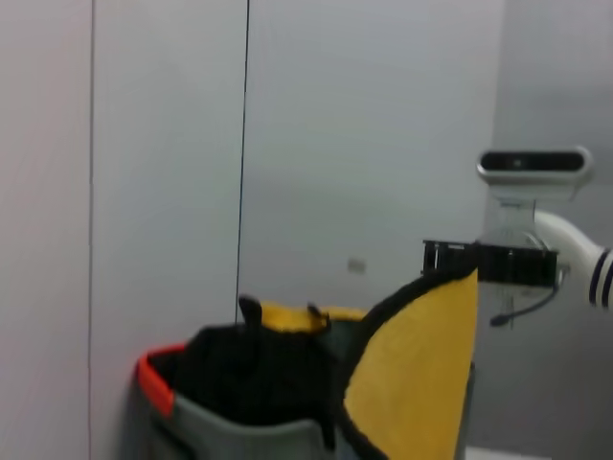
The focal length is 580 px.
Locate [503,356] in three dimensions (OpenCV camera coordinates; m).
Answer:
(0.403, 0.247, 1.168)

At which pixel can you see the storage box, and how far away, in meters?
[238,426], 0.515 meters

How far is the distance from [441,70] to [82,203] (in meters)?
0.57

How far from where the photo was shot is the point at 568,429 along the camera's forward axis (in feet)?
3.92

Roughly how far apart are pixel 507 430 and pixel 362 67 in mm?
791

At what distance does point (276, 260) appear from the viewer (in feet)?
3.09

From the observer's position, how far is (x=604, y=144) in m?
0.92

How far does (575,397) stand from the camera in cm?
118.0

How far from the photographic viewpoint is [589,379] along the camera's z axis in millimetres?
1170

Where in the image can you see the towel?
(412, 374)

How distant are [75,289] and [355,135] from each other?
509mm

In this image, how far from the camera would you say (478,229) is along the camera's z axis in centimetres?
92.6

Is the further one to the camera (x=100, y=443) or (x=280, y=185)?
(x=280, y=185)

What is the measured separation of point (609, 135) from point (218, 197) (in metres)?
0.61

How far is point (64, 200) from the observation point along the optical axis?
52.1 centimetres

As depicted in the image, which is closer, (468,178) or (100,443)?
(100,443)

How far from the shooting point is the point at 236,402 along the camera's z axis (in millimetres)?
571

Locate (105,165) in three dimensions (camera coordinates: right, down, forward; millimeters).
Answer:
(-191, -66, 577)

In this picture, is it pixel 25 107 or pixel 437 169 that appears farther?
pixel 437 169
